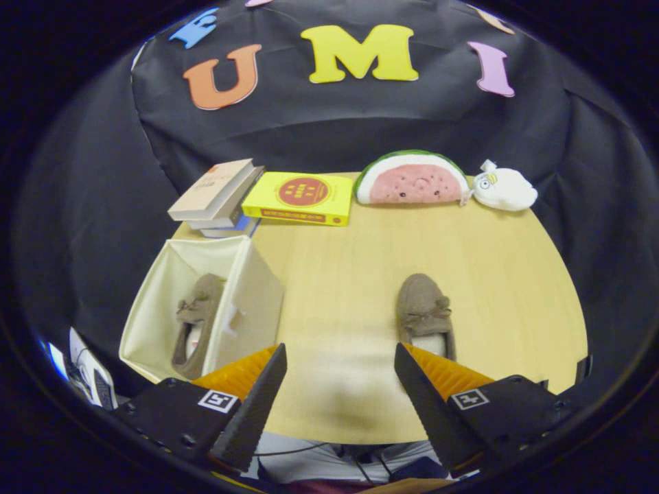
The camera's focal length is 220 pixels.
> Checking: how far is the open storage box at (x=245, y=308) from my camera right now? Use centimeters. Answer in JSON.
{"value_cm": 25.6}
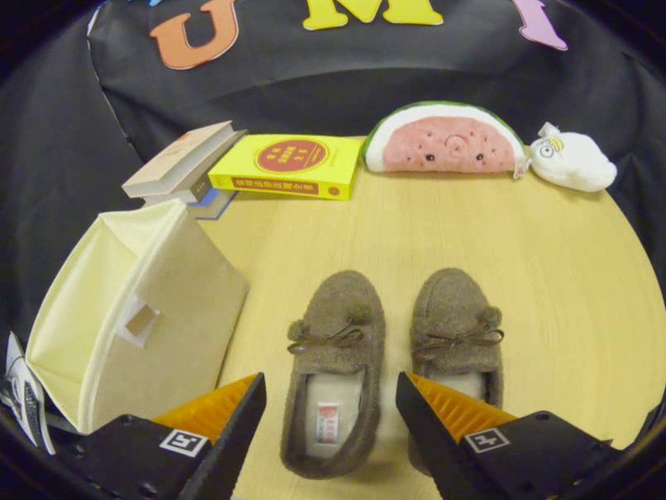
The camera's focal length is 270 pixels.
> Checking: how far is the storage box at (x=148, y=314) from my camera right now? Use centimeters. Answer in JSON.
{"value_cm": 16.6}
